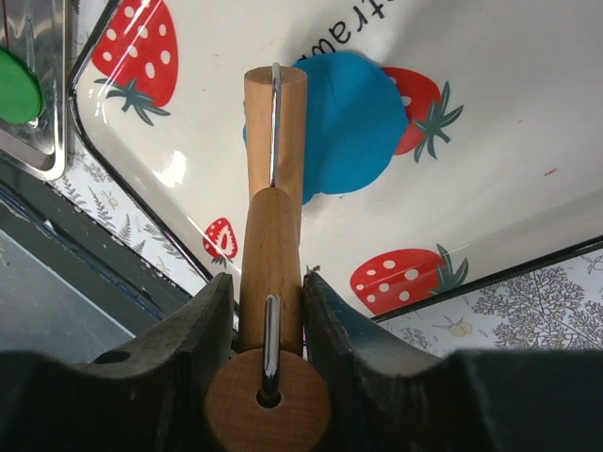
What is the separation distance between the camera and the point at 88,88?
0.286 meters

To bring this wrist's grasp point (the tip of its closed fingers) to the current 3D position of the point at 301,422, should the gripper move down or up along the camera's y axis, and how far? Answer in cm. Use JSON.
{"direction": "down", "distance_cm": 2.2}

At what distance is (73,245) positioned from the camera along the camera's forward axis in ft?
1.328

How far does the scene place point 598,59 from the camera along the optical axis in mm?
185

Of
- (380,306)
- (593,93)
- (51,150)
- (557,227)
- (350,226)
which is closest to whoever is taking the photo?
(593,93)

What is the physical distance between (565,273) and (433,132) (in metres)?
0.113

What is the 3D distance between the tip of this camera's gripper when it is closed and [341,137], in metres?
0.120

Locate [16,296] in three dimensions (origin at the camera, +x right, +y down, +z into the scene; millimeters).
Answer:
(-382, 94, 513)

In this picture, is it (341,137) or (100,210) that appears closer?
(341,137)

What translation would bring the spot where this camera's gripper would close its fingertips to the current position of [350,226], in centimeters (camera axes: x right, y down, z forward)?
(4.4, -2.0, 12.4)

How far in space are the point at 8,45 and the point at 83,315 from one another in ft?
1.001

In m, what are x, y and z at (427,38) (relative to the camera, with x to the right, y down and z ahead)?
(0.060, -0.091, 0.202)

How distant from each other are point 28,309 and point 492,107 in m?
0.582

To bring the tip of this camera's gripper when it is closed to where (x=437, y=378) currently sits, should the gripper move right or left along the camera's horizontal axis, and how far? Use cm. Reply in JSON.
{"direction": "right", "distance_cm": 2.4}

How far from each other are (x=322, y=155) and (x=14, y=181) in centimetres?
33.1

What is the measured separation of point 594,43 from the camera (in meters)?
0.183

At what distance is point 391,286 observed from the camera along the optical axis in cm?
28.5

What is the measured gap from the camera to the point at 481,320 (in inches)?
10.98

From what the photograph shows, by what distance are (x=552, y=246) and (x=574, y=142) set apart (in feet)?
0.198

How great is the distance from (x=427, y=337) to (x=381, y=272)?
2.53 inches

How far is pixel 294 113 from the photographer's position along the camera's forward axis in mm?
194

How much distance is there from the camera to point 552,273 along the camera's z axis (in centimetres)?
24.5

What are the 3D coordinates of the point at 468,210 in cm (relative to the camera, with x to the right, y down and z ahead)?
(9.5, -0.9, 24.0)

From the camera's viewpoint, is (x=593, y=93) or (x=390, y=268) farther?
(x=390, y=268)

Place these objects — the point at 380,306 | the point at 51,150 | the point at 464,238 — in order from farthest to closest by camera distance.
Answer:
the point at 51,150
the point at 380,306
the point at 464,238

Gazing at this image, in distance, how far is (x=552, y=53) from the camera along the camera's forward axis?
0.189m

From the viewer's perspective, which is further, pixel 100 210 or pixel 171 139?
pixel 100 210
